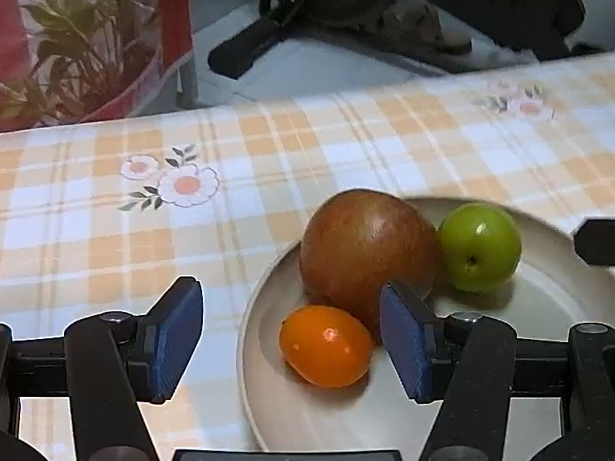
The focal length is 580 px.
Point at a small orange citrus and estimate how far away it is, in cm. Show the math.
Location: (324, 343)
Edges: (278, 336), (372, 359)
Span in the image = √((372 − 278)² + (359 − 336)²) = 97 px
Actual span ≈ 4.2 cm
Depth = focal length × actual span ÷ span in the image = 580 × 4.2 ÷ 97 = 25.1 cm
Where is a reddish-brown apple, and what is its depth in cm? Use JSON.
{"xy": [366, 252], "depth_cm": 24.9}
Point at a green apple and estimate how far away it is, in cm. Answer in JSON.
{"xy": [478, 247], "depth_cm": 26.7}
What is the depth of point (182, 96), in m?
1.09
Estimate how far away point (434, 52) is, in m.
1.40
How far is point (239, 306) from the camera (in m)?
0.29
